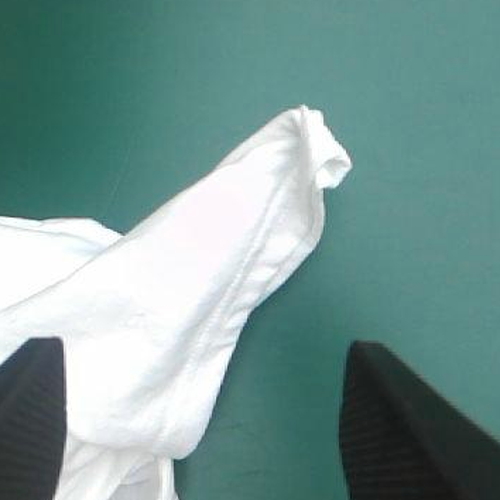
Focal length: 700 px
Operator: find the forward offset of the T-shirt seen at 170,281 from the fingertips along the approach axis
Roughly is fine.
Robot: 17 centimetres
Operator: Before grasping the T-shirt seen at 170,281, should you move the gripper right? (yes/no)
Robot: no
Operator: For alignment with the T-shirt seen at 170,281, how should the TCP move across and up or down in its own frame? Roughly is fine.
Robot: left by 1 centimetre; down by 7 centimetres
